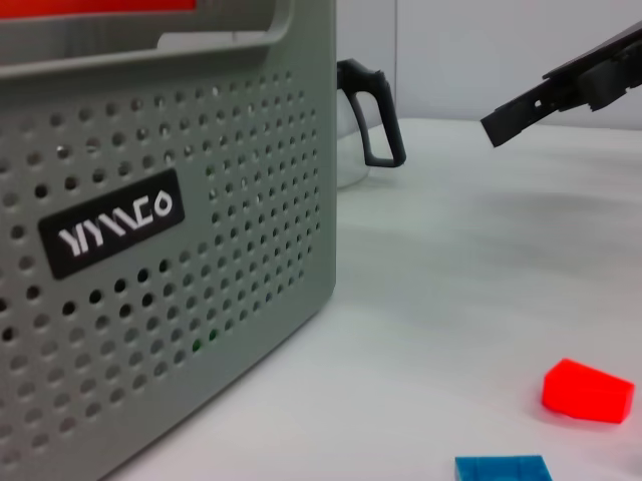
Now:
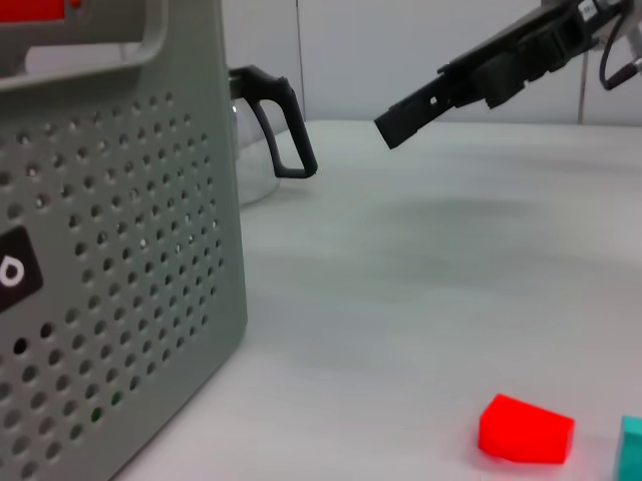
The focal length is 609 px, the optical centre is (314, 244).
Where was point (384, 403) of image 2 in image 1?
[457, 361]
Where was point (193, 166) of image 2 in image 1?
[302, 137]
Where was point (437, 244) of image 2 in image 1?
[519, 233]
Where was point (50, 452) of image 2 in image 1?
[177, 358]
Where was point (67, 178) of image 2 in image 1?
[208, 135]
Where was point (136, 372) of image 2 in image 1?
[245, 306]
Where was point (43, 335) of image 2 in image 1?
[181, 260]
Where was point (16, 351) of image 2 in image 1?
[160, 269]
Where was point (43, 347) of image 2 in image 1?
[180, 270]
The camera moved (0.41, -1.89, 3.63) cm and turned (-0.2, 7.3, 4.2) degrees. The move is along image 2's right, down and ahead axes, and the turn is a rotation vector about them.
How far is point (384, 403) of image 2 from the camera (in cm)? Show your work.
In image 1: (457, 361)
Lens distortion: small
With the camera's turn undone = (457, 361) rotated by (0.2, -7.3, -4.2) degrees = (385, 349)
Parallax in y = 349 − 403 = -54 px
Pixels from centre = 349 − 244 = 105 px
Depth = (focal length × move down − pixels from centre × move ahead) / parallax = (609 × (-1.89) − 105 × 3.63) / (-54) = (-1151.01 − 381.15) / (-54) = -1532.16 / (-54) = 28.4 cm
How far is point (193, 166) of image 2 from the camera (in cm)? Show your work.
In image 1: (302, 137)
Lens distortion: small
With the camera's turn undone = (302, 137) rotated by (0.2, -7.3, -4.2) degrees = (216, 138)
Parallax in y = 138 − 166 = -28 px
Pixels from centre = 138 − 244 = -106 px
Depth = (focal length × move down − pixels from centre × move ahead) / parallax = (609 × (-1.89) − (-106) × 3.63) / (-28) = (-1151.01 − (-384.78)) / (-28) = -766.23 / (-28) = 27.4 cm
